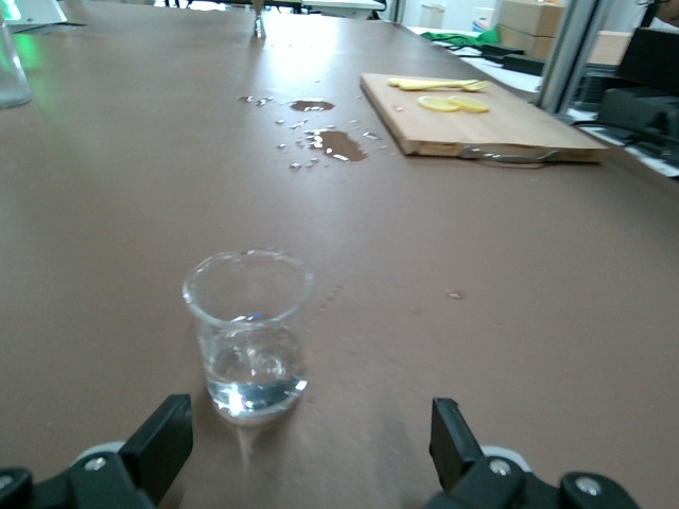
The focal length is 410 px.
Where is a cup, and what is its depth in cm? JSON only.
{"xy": [246, 299], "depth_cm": 21.1}
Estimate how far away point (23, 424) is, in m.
0.166
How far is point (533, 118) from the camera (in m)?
0.545
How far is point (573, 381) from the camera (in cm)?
20.5
